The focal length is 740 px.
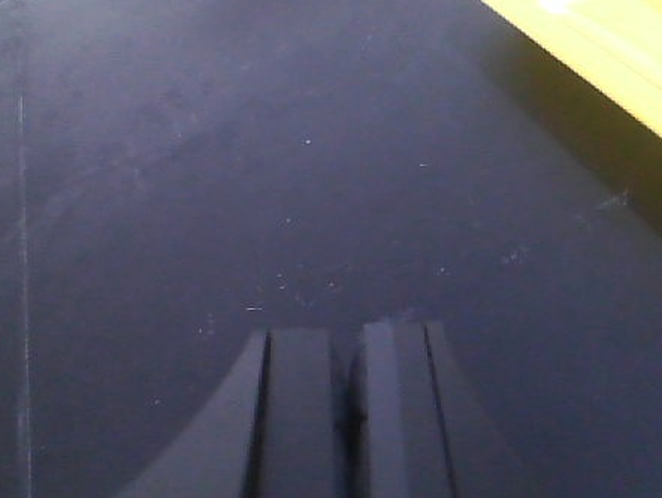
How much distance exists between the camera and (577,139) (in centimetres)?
29.6

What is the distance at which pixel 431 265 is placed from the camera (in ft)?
0.925

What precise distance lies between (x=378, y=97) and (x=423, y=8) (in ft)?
0.253

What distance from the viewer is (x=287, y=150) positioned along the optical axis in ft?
1.203

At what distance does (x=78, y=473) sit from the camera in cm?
28.1

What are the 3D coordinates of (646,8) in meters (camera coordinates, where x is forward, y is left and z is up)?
(0.340, -0.148, 0.113)

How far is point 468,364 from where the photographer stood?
25.9 centimetres

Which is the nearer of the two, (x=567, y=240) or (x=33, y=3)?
(x=567, y=240)

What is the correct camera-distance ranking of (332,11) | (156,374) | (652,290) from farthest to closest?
(332,11)
(156,374)
(652,290)

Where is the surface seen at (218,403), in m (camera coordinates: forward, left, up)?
(0.095, 0.014, -0.019)

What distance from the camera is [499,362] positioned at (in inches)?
9.62

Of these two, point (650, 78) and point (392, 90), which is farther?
point (392, 90)

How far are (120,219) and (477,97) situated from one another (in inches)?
7.44

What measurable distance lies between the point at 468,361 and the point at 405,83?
0.536ft

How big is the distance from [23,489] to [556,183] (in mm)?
232

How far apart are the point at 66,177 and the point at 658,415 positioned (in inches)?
13.34

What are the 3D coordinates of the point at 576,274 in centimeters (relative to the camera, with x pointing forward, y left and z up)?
(25.5, -8.5, -0.9)

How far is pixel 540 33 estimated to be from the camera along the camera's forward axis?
304mm

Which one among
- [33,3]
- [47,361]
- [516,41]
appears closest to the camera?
[47,361]

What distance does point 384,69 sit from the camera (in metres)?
0.381

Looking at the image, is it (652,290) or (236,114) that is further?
(236,114)

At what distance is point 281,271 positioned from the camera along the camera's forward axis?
311 millimetres
